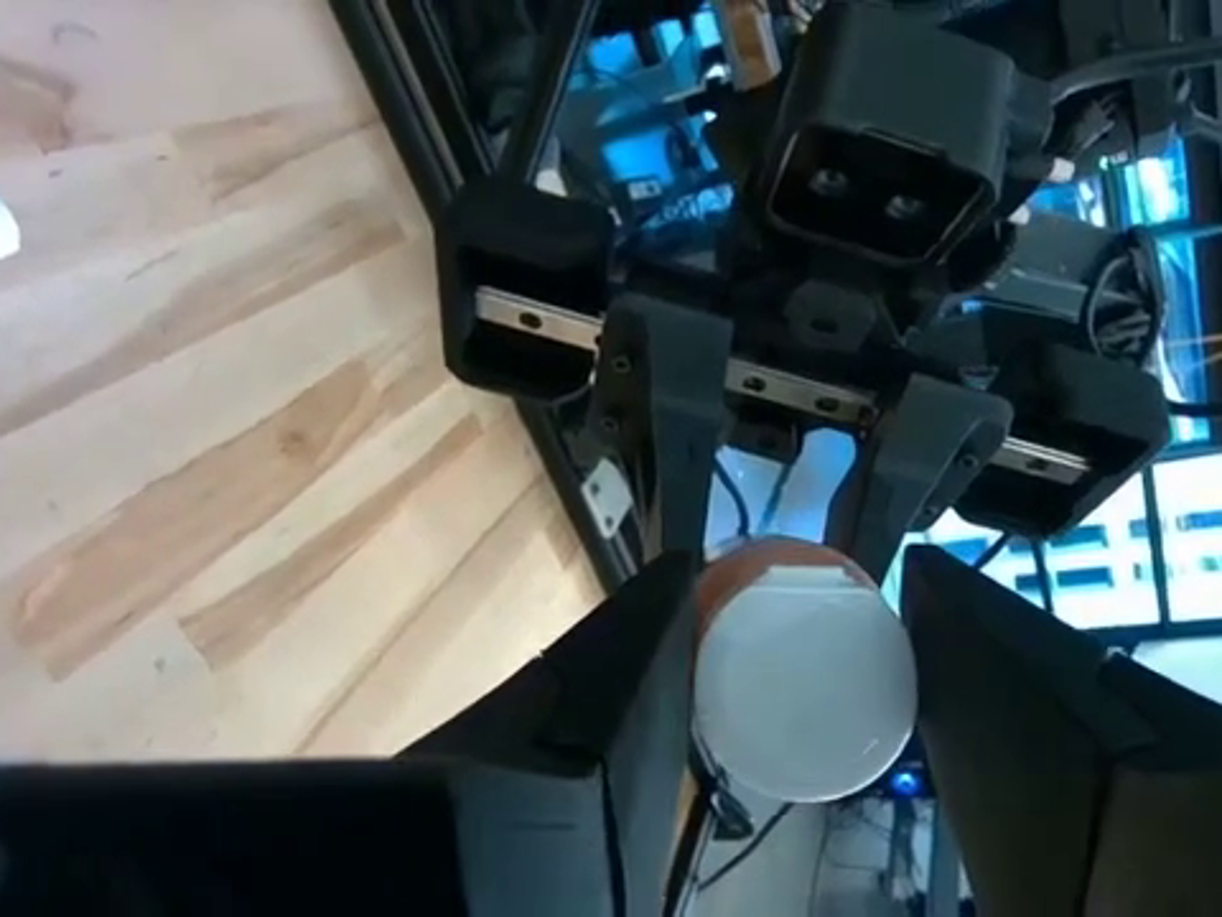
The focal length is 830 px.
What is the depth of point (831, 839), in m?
3.342
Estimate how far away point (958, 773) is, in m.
0.086
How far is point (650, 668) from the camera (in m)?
0.075
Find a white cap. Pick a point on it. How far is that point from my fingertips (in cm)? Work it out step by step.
Where the fingertips would meet: at (817, 593), depth: about 10.9 cm
White cap: at (803, 668), depth: about 9.3 cm
Ahead = object depth - fingertip depth = 9.3 - 10.9 = -1.6 cm
Right of the fingertips: about -0.3 cm
Down from the fingertips: about 0.6 cm
Total distance = sqrt(ahead^2 + right^2 + down^2) = sqrt((-1.6)^2 + (-0.3)^2 + 0.6^2) = 1.7 cm
